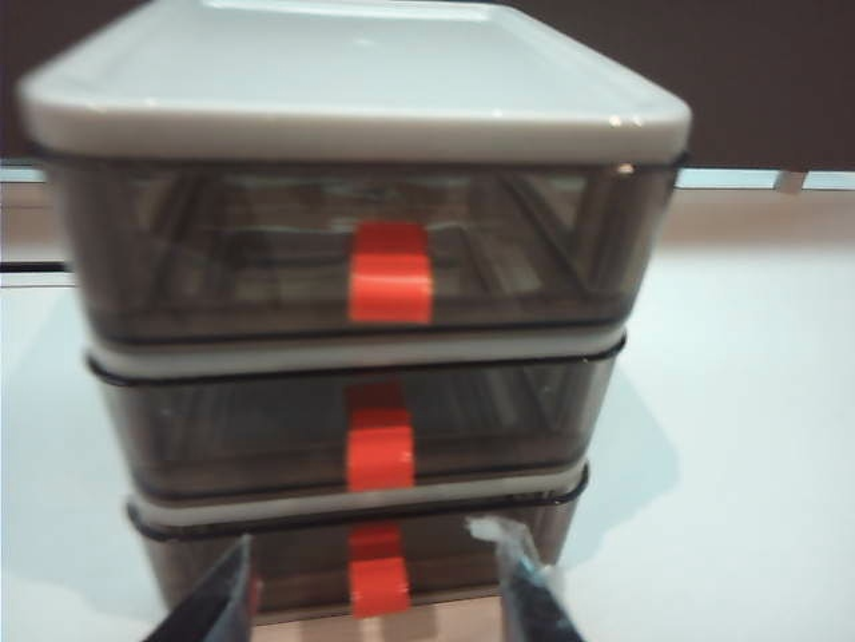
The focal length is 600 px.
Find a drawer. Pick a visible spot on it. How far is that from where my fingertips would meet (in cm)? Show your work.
Where the fingertips would meet: at (379, 566), depth ≈ 9.5 cm
Drawer: at (353, 268), depth ≈ 12.1 cm
Ahead = object depth − fingertip depth = 12.1 − 9.5 = 2.6 cm
Right of the fingertips ≈ -0.8 cm
Down from the fingertips ≈ -4.9 cm
Distance = √(ahead² + right² + down²) = √(2.6² + (-0.8)² + (-4.9)²) = 5.6 cm
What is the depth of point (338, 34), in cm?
19.2
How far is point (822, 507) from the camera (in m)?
0.245
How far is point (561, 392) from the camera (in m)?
0.162
